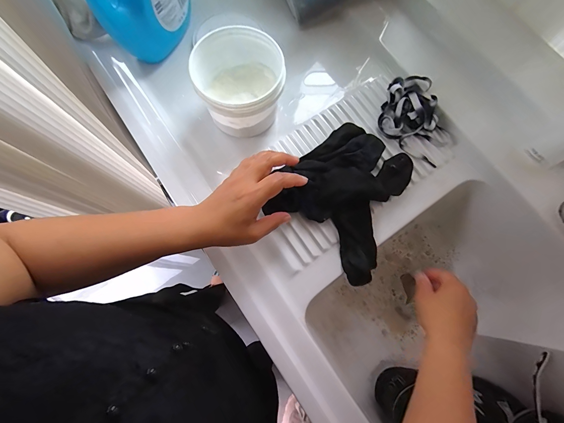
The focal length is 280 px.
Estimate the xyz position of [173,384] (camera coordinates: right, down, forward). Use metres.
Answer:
(-0.080, 0.128, 0.208)

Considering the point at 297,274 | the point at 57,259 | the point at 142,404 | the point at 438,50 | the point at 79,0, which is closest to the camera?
the point at 142,404

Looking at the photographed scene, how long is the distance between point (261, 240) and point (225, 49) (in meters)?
0.286

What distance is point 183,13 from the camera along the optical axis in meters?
0.474

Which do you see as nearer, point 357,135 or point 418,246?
point 357,135

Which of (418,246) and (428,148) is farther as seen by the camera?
(418,246)

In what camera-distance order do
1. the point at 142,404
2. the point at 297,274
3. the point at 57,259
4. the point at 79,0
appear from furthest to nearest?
the point at 79,0, the point at 297,274, the point at 57,259, the point at 142,404

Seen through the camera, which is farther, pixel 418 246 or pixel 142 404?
pixel 418 246

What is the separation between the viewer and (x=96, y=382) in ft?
0.593

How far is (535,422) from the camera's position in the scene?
1.331ft

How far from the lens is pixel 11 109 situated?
0.514 metres

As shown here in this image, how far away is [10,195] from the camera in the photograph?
62.9cm

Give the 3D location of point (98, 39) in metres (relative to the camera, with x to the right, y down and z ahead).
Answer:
(-0.324, -0.304, 0.497)

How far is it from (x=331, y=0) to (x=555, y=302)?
618 mm

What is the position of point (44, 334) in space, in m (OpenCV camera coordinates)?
(-0.152, 0.079, 0.181)

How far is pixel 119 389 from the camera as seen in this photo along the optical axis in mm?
187

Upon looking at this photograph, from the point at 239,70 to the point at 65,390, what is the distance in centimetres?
43.8

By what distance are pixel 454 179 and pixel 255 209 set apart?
0.351m

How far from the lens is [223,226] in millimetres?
310

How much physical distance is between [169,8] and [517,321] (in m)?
0.771

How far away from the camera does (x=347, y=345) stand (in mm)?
539

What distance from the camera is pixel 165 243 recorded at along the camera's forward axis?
0.312 meters

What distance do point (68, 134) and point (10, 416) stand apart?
62.1 cm
